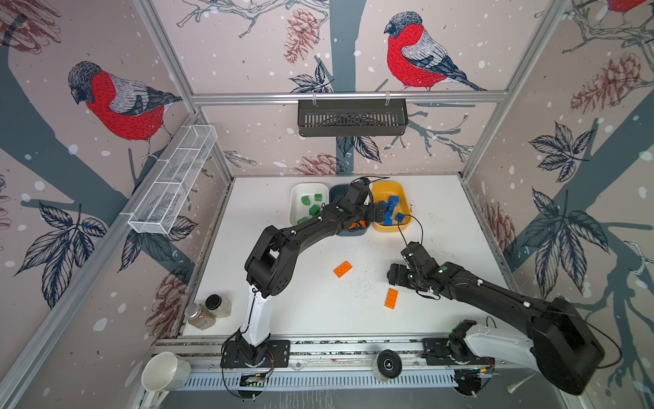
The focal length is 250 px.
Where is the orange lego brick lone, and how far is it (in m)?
(392, 295), 0.856 m
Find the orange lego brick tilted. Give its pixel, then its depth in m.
(345, 267), 0.920 m
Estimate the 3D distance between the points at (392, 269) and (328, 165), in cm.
62.5
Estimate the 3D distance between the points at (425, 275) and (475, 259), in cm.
42.2
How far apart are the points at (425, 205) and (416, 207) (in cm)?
4.2
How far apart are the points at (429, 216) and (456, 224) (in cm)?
11.4
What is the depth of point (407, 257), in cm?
69.7
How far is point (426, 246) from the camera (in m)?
0.982
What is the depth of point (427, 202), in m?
1.129
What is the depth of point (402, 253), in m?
0.719
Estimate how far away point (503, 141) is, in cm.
98.3
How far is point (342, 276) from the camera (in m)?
0.904
